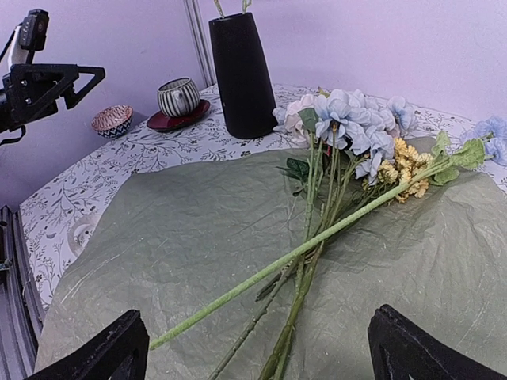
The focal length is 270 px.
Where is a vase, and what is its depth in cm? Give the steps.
Position in the image: (243, 82)
Endpoints: (217, 82), (268, 71)
Span in pixels = √((268 − 217)² + (82 − 71)²) = 52 px
Physical span ≈ 8.6 cm
Distance from the camera = focal length × physical span / span in pixels = 270 × 8.6 / 52 = 44.7 cm
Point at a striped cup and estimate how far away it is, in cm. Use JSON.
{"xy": [178, 95], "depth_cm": 53.9}
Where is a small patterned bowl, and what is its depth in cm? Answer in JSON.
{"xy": [112, 122], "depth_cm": 60.9}
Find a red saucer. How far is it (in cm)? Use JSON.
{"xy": [161, 123], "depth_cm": 59.0}
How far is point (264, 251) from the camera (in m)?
0.27
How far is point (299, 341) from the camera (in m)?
0.19
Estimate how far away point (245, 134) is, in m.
0.47
